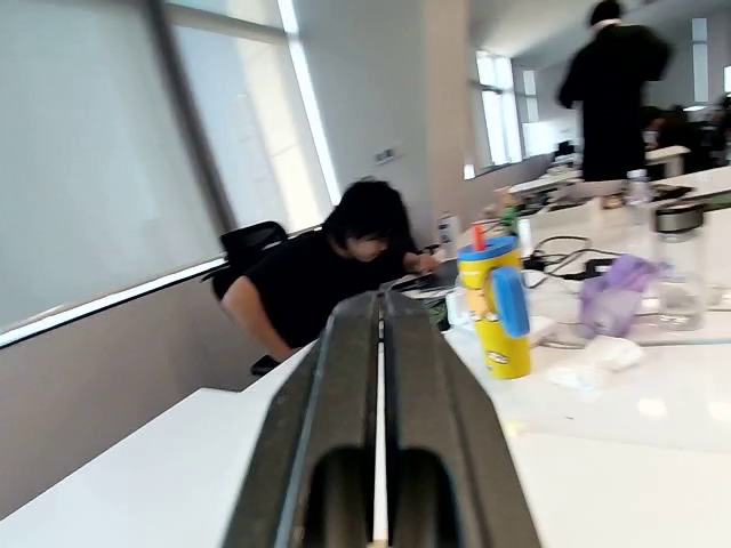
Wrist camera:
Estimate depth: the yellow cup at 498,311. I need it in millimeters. 443 millimeters
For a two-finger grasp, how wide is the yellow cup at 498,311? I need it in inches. 2.8 inches
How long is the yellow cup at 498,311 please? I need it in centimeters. 18.7 centimeters
